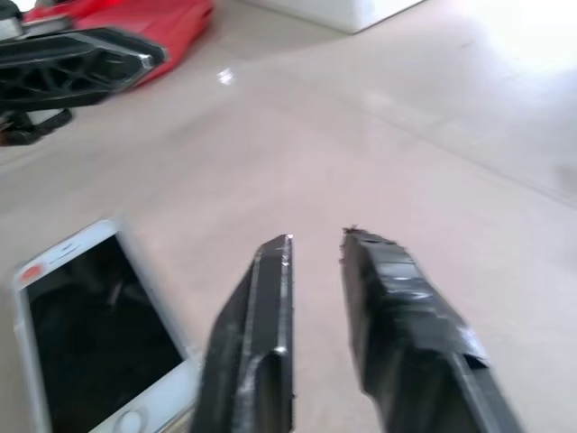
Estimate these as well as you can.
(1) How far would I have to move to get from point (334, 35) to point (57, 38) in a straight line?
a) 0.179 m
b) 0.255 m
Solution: b)
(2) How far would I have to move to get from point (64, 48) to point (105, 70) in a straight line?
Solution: 0.017 m
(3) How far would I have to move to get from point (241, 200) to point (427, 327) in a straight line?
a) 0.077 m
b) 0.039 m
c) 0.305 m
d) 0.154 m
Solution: d)
